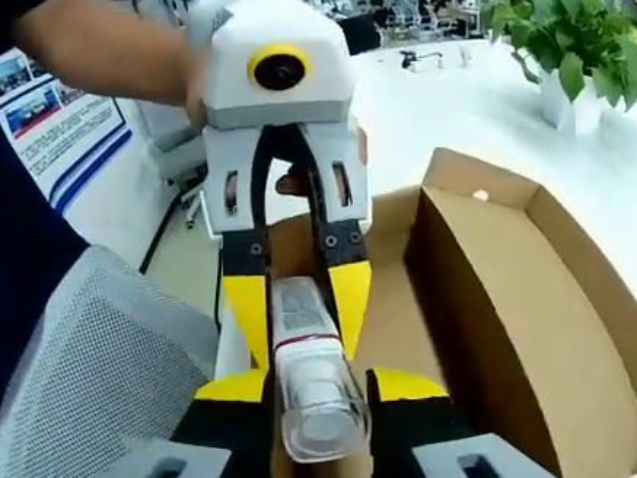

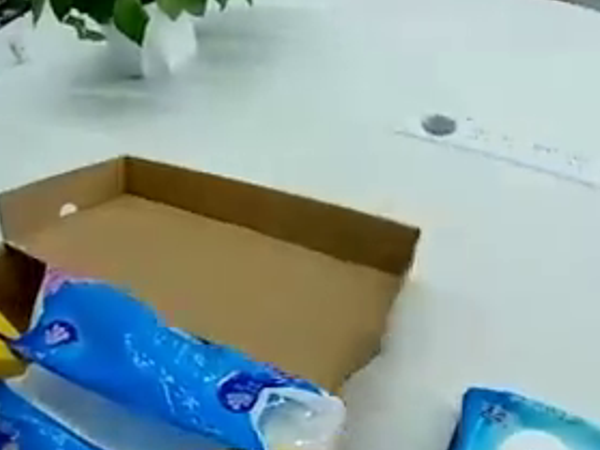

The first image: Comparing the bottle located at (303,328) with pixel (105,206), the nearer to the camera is the bottle located at (303,328).
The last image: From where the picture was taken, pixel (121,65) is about 70.1 cm away.
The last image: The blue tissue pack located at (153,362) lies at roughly 13.6 cm from the camera.
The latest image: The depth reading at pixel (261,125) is 53.1 cm.
